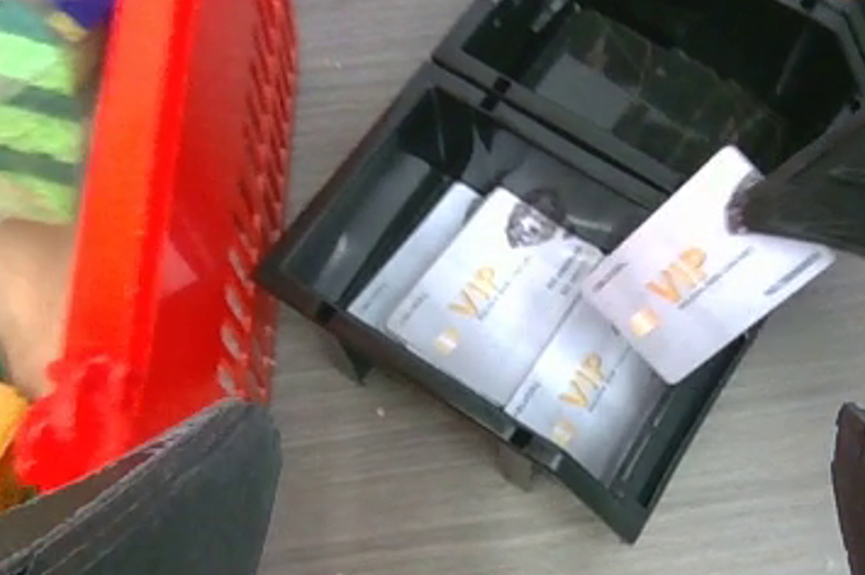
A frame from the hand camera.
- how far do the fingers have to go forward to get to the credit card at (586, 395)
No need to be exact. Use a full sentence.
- The approach-axis offset between the TCP and the credit card at (586, 395) is 16 cm.
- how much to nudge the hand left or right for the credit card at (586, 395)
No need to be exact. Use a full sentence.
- Taken left-right from the claw, the credit card at (586, 395) is located 1 cm right.
